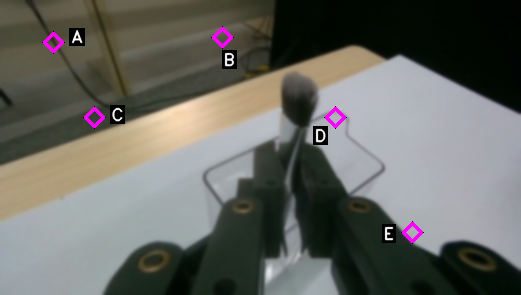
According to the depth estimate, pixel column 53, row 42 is 1.033 m from the camera.
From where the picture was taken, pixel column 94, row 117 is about 1.328 m away.
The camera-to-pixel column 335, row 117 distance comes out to 0.221 m.
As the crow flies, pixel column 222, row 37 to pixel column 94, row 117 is 1.103 m.
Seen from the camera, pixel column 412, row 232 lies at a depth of 0.264 m.
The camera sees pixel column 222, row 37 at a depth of 2.001 m.
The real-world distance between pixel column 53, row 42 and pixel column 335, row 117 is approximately 1.252 m.
